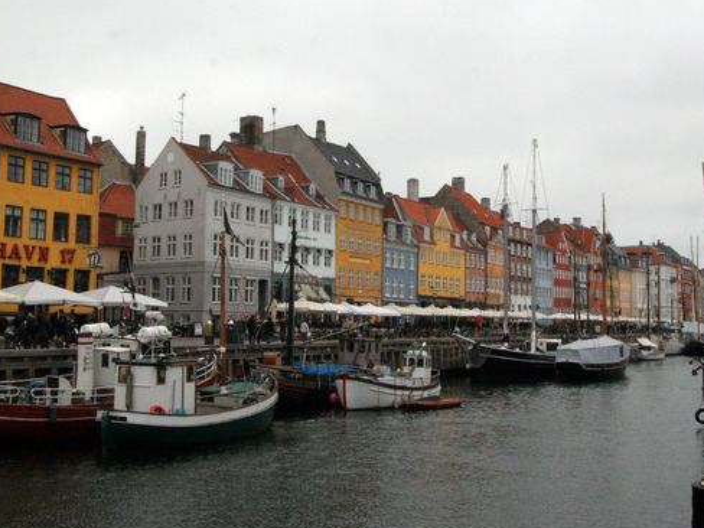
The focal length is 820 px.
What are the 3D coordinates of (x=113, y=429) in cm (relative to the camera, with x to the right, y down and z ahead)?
(-718, 498, 2526)

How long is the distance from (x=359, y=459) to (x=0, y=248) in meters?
26.8

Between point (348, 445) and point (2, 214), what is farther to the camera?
point (2, 214)

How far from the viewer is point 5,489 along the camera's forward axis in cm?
2063

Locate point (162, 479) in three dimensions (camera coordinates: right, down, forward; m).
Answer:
(-5.05, 5.75, 22.32)

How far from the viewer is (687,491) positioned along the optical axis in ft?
68.5

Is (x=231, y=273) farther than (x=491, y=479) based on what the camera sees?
Yes

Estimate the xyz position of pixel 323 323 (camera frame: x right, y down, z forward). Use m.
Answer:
(-1.93, 4.16, 57.51)

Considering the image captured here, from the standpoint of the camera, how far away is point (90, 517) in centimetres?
1835

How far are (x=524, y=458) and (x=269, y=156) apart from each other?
4742 cm

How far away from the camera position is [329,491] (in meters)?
21.0

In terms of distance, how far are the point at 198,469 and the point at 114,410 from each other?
11.7 feet

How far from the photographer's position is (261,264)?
6117cm

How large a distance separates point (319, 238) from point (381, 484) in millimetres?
46951

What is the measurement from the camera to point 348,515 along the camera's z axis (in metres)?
18.6

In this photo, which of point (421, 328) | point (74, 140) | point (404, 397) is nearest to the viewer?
point (404, 397)

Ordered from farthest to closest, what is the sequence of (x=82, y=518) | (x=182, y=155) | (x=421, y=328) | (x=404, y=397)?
(x=421, y=328)
(x=182, y=155)
(x=404, y=397)
(x=82, y=518)

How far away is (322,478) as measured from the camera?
2250 centimetres

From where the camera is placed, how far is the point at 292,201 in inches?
2538

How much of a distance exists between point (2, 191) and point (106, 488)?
2733 centimetres

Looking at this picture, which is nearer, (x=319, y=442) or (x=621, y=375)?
(x=319, y=442)

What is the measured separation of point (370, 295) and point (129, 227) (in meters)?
23.4

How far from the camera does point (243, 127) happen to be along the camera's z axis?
7090 cm
